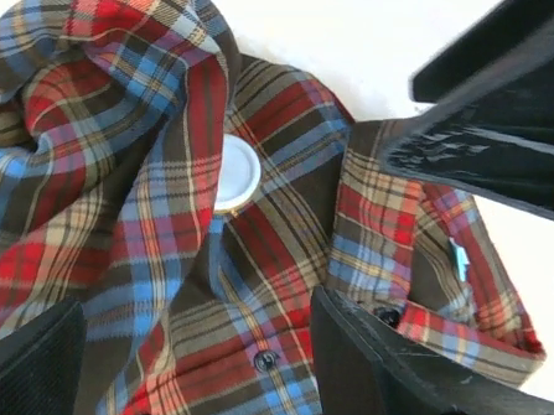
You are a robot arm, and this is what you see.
Let me know the depth of pixel (283, 182). (in mm) Leave out the unit.
306
Estimate the camera's range to the brooch at pixel (237, 174). (in mm) Leave out the unit.
256
Work out how far the brooch at pixel (237, 174) is from pixel (331, 122). (in mm) Leave out the unit.
87
Depth estimate for pixel (131, 234), please. (in mm) Leave out the unit.
217
I want to know how far pixel (76, 32) is from pixel (180, 26). (in mm) Leave out the unit.
40
